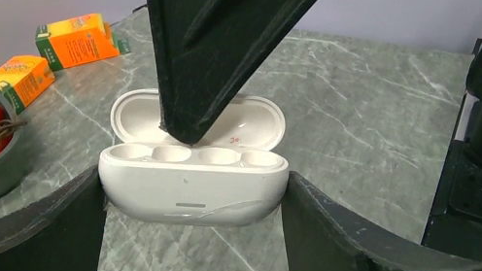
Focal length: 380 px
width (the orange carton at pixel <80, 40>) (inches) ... 3.5
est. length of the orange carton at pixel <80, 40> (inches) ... 5.3
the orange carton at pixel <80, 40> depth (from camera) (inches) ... 27.7
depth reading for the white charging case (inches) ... 4.9
